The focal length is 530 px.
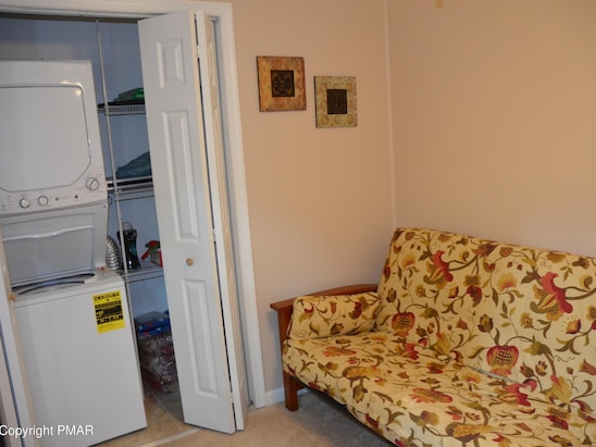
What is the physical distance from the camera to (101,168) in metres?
2.67

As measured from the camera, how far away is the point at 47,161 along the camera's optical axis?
2.53 m

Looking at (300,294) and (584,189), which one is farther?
(300,294)

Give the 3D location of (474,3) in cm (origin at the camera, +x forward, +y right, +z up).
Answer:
(254, 86, 107)

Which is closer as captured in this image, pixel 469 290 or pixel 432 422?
pixel 432 422

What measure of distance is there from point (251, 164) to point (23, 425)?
1.57 metres

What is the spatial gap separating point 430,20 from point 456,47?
25 centimetres

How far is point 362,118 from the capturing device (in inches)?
122

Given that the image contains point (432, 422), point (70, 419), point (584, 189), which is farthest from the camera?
point (70, 419)

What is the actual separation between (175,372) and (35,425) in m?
1.07

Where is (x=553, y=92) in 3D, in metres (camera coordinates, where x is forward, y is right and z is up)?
(2.27, 1.11, 0.57)

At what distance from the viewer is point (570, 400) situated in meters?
1.97

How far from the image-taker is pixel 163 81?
2.45 metres

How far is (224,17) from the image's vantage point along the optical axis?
260cm

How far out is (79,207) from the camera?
2663 mm

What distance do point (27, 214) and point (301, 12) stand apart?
1.74 meters

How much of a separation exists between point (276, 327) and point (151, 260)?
0.92m

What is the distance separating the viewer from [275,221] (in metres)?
2.89

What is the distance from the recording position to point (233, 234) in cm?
281

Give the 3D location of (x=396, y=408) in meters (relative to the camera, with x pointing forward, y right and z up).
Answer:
(1.99, 0.37, -0.70)

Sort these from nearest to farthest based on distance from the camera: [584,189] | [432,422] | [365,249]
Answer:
1. [432,422]
2. [584,189]
3. [365,249]

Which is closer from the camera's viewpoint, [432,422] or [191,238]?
[432,422]

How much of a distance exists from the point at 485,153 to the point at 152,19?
1722 millimetres
